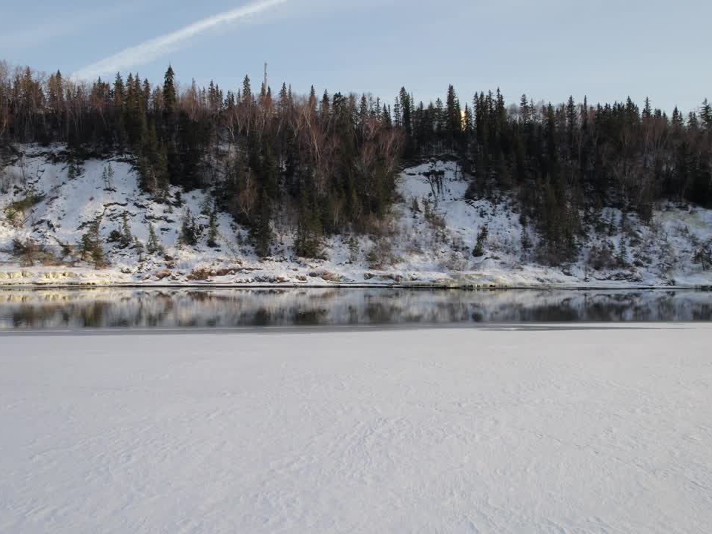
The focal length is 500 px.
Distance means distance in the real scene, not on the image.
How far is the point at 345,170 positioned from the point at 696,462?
164 feet

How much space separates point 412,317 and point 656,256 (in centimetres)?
3609

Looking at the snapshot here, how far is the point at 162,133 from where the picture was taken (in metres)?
58.0

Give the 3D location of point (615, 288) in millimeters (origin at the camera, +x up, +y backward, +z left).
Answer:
(-1759, -42285, -20695)

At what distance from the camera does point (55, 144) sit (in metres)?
56.7

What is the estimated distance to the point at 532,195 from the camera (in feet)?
179

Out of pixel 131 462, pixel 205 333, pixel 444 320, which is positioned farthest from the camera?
pixel 444 320

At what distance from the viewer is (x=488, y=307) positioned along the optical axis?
2721 cm

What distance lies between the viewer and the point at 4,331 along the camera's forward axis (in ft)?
50.0

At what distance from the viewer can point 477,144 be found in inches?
2649

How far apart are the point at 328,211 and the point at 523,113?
156 ft

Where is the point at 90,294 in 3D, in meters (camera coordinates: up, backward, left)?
(-1.77, -30.43, 16.86)

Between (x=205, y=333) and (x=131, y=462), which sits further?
(x=205, y=333)

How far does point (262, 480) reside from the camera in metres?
4.58

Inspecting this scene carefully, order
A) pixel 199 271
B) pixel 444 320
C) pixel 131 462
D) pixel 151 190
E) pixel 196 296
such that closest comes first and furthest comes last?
1. pixel 131 462
2. pixel 444 320
3. pixel 196 296
4. pixel 199 271
5. pixel 151 190

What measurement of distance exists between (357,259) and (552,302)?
1898cm

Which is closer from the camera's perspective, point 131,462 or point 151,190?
point 131,462

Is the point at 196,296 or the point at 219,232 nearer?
the point at 196,296

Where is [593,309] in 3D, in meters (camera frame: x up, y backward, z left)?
(-2.14, -26.38, -11.85)

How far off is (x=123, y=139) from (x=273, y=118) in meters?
17.9

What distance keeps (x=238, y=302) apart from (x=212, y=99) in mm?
52084

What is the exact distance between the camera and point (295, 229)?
4835 cm

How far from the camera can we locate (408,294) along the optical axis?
1359 inches
